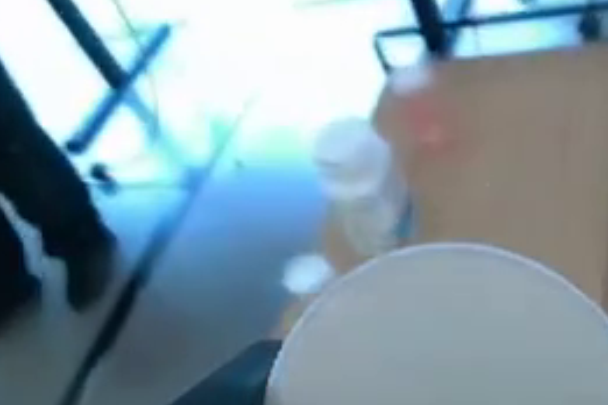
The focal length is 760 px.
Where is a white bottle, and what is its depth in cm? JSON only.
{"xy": [364, 187], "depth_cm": 44.7}
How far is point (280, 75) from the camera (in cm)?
262.5
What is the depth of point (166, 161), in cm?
251.3
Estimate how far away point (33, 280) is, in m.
2.301
